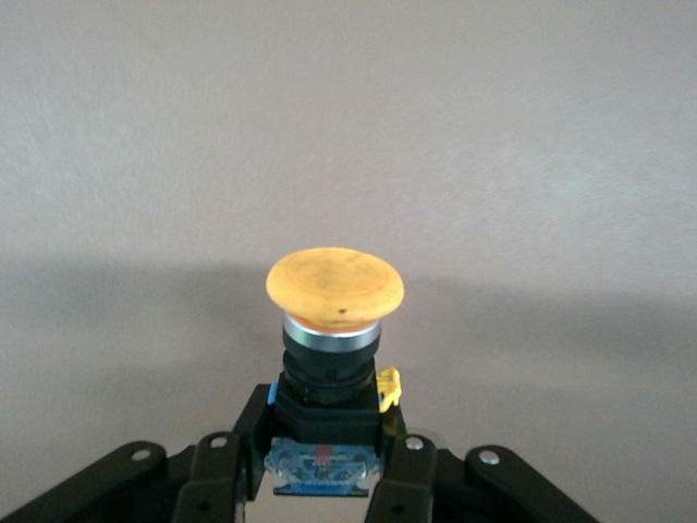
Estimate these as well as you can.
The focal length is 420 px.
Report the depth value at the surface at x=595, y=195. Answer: Looks like 0.216 m.
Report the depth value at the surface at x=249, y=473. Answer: Looks like 0.123 m.
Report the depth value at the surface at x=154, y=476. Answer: Looks like 0.106 m.
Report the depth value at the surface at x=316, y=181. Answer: Looks like 0.214 m.
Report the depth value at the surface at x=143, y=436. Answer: Looks like 0.222 m.
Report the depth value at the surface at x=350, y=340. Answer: Looks like 0.117 m.
